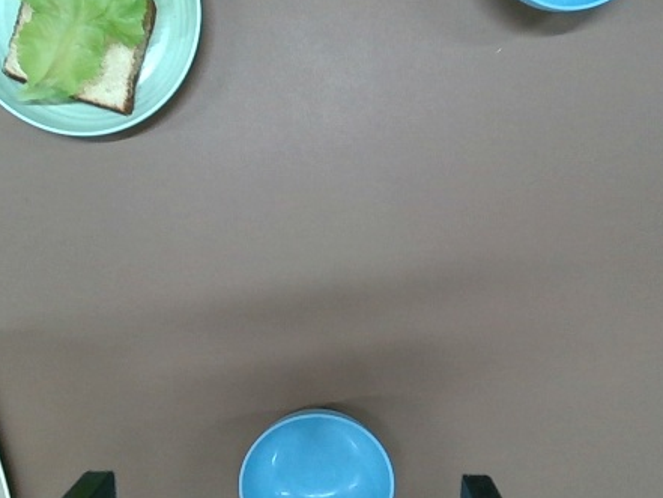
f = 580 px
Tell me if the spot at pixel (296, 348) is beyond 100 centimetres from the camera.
No.
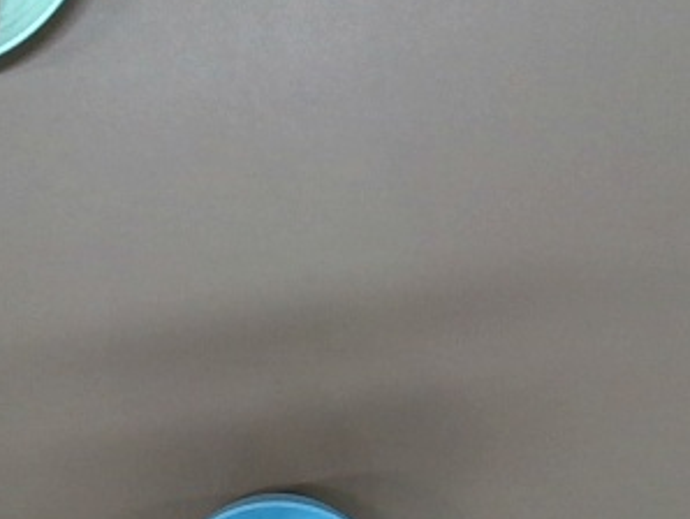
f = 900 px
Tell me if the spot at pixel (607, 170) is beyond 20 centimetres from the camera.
Yes.
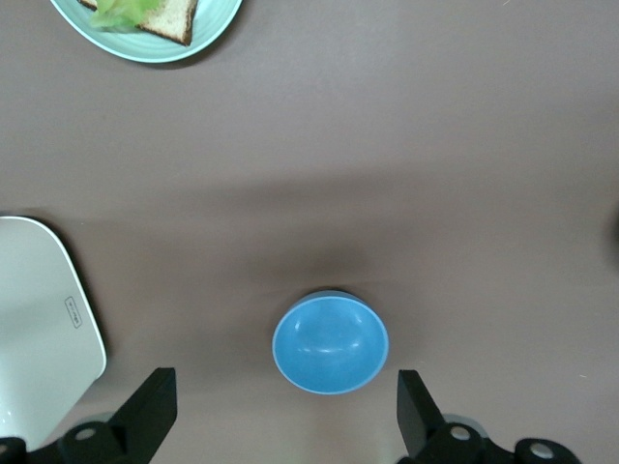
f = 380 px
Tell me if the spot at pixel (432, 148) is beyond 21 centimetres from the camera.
Yes.
